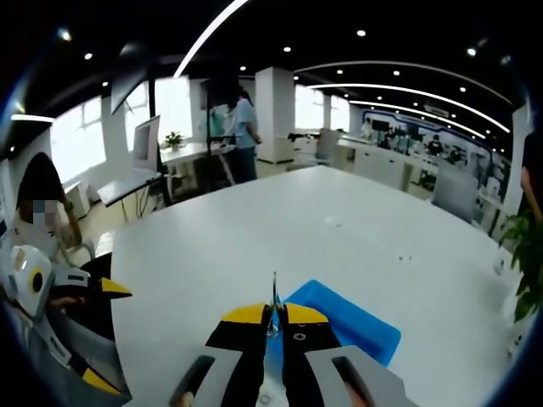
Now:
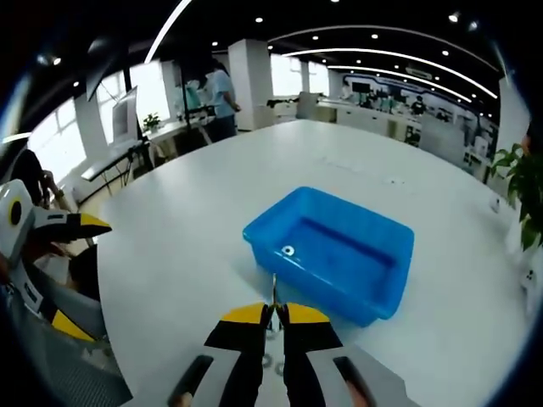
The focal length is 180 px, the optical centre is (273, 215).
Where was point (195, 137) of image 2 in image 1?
[214, 164]
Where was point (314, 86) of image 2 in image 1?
[335, 121]
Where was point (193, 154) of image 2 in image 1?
[209, 196]
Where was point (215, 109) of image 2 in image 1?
[236, 139]
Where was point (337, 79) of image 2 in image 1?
[357, 114]
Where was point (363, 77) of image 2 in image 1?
[383, 114]
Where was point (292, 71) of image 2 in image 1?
[315, 104]
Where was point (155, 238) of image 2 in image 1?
[168, 293]
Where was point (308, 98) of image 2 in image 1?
[329, 137]
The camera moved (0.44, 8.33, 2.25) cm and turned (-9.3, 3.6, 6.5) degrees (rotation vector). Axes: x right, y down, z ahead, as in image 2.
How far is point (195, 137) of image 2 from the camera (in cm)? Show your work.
Match in image 1: (214, 164)
Lens distortion: too large to triangulate
Depth ≈ 190.5 cm
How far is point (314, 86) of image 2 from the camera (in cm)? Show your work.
Match in image 1: (335, 121)
Lens distortion: too large to triangulate
Depth ≈ 450.3 cm
